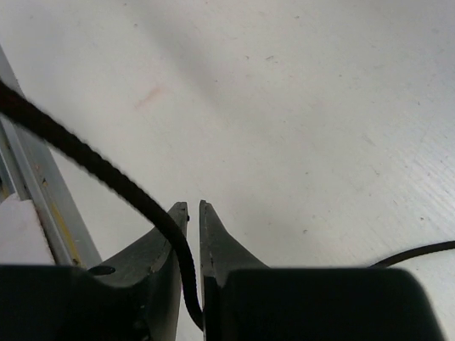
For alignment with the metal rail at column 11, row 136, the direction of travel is left.
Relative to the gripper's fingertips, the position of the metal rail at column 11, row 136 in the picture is higher.
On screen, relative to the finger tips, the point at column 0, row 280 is lower.
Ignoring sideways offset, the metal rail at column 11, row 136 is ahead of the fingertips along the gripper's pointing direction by 162 mm.
